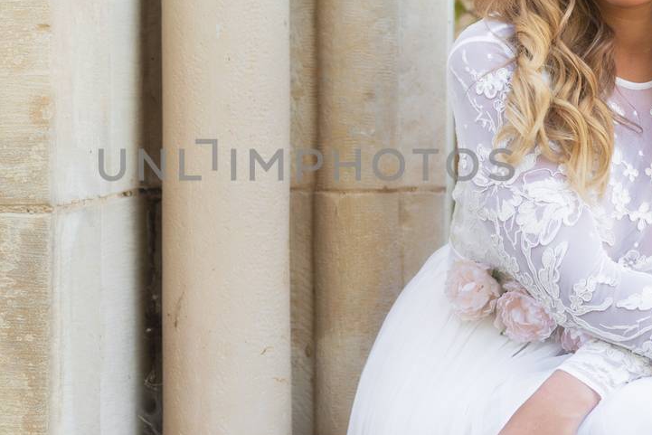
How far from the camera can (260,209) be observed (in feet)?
7.66

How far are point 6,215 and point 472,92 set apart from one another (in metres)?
0.70

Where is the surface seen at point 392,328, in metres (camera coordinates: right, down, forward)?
(0.11, 0.18, 2.22)

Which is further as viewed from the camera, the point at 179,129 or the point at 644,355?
the point at 179,129

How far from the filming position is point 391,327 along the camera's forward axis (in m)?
2.23

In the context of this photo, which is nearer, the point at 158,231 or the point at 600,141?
the point at 600,141

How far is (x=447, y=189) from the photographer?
99.9 inches

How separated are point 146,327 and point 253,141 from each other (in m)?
0.39

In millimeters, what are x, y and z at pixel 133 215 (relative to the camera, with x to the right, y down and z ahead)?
(-327, -3, 2368)

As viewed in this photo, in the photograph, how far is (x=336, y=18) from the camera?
245 cm

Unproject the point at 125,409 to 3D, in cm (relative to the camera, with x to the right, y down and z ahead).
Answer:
(-34, 32, 236)

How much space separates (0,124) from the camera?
2018 mm

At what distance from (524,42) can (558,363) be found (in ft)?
1.53

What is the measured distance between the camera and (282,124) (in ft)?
7.71

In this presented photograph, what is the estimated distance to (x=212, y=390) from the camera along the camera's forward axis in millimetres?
2349

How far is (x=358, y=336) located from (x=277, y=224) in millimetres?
284

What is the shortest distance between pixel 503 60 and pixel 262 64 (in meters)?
0.46

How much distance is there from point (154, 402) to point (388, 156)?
0.60m

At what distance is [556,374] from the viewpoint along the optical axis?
6.15ft

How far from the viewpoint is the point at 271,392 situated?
2384 millimetres
